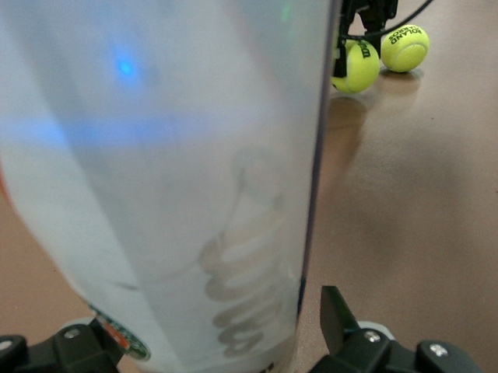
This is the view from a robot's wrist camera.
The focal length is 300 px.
[request] How should the TCP move vertically in its camera image, up or down, to point straight at the yellow-green tennis ball near [405, 47]?
[reply] Shift up, then it points at the yellow-green tennis ball near [405, 47].
[request] teleop check: sideways distance from claw to the yellow-green tennis ball near [405, 47]? Roughly is fine.
[reply] Close to 23 centimeters right.
[request] Could you estimate how far the yellow-green tennis ball near [405, 47] is from the camera? Roughly is fine.
[reply] Roughly 43 centimeters.
